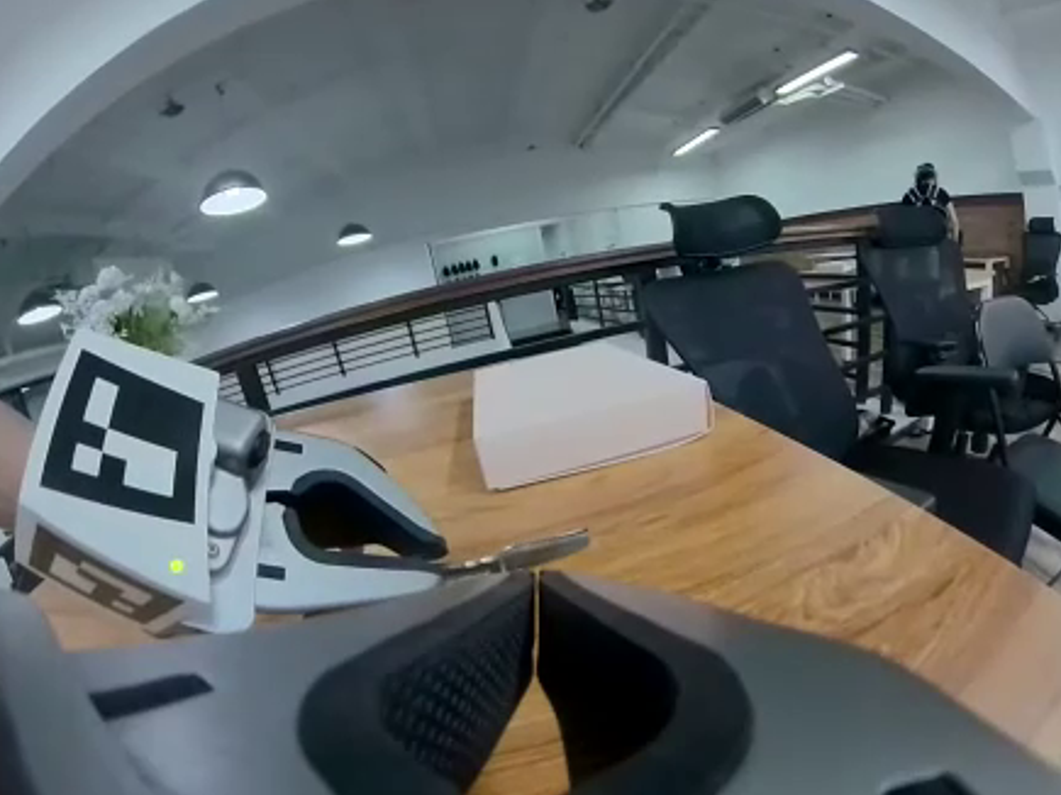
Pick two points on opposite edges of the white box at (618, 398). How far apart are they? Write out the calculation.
Physical size ≈ 23.1 cm
Opposite edges: (474, 433), (697, 380)
Apparent size = √((697 − 474)² + (433 − 380)²) = 229 px
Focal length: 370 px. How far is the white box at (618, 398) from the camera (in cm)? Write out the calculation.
Depth = focal length × physical size / apparent size = 370 × 23.1 / 229 = 37.3 cm
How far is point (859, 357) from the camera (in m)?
1.471
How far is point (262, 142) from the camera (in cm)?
321.9
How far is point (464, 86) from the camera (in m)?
3.548
